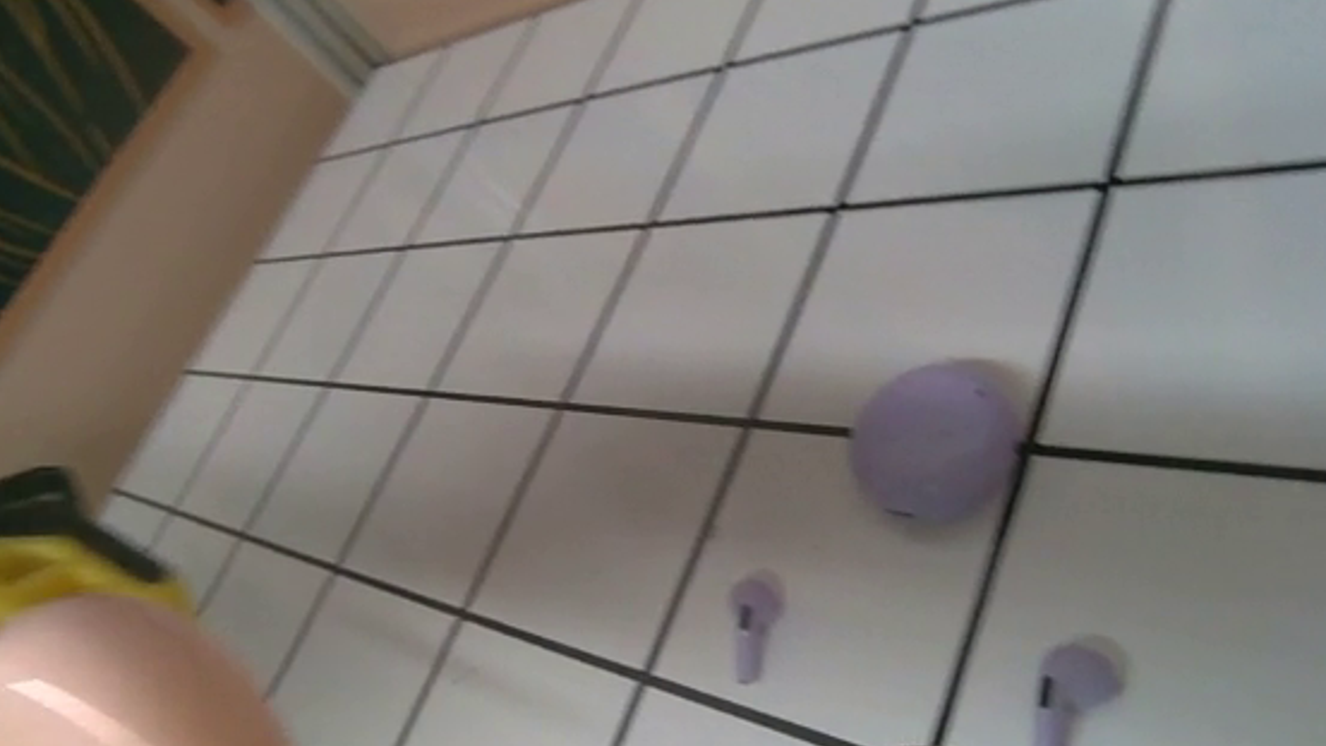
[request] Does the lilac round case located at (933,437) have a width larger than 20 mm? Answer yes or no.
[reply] Yes
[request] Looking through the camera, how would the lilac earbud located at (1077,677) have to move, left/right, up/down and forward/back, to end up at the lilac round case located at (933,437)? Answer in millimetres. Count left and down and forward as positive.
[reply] +20, -61, +43
